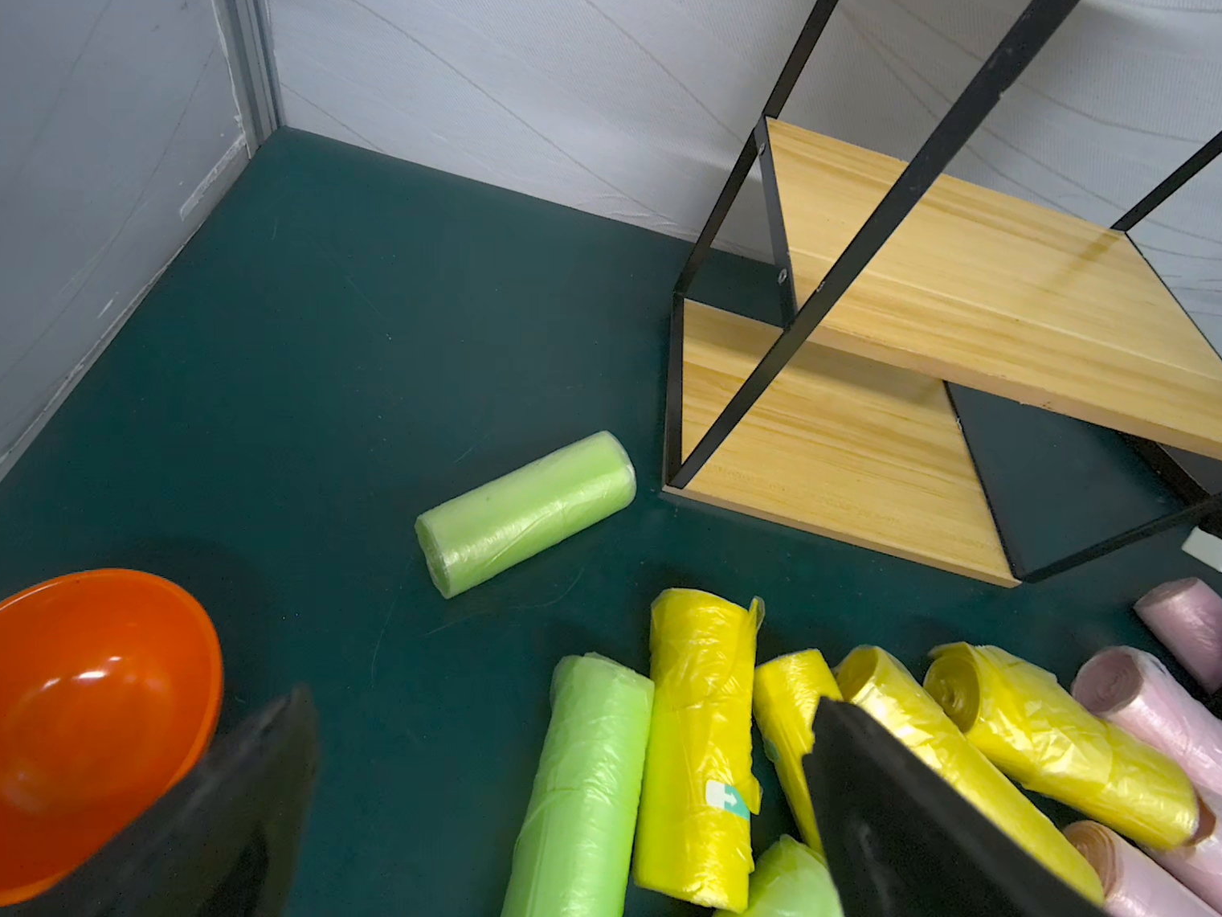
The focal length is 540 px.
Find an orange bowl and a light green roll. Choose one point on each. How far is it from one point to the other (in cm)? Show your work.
Orange bowl: at (55, 717), depth ≈ 23.9 cm
Light green roll: at (570, 489), depth ≈ 33.5 cm
Gap across the image ≈ 24.3 cm
Depth gap = 33.5 − 23.9 = 9.6 cm
Total distance = √(gap across the image² + depth gap²) = √(24.3² + 9.6²) = 26.1 cm
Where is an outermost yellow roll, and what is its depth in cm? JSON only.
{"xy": [1068, 754], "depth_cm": 30.6}
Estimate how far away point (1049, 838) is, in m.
0.280
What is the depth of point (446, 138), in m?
0.560
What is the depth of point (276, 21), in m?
0.504
